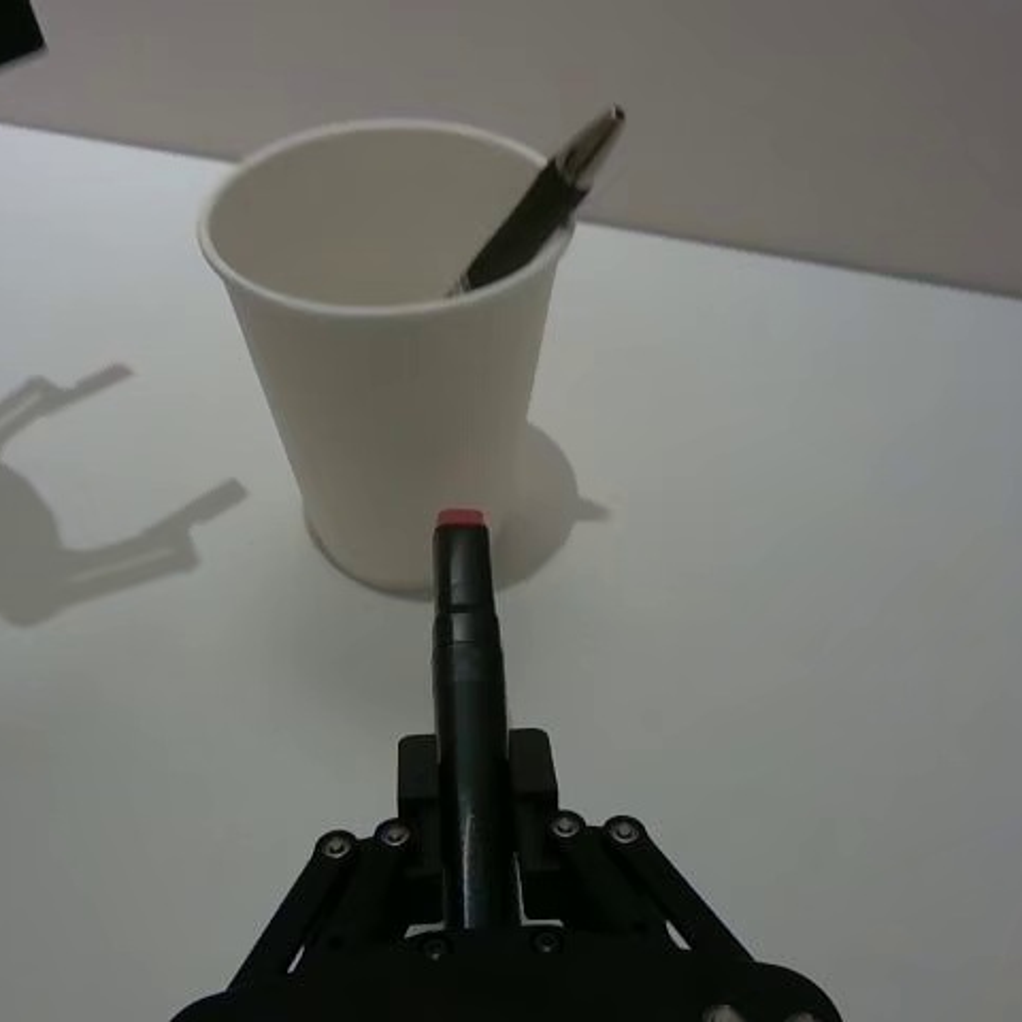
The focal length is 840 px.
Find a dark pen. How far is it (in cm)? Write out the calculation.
Location: (537, 203)
Edge pixels: (528, 190), (570, 222)
Size in the image = sqrt((570 - 528)**2 + (222 - 190)**2) = 53 px
Real size ~ 1.2 cm
Depth = focal length * real size / size in the image = 840 * 1.2 / 53 = 19.0 cm
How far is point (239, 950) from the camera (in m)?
0.198
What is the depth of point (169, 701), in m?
0.240
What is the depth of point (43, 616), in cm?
25.9
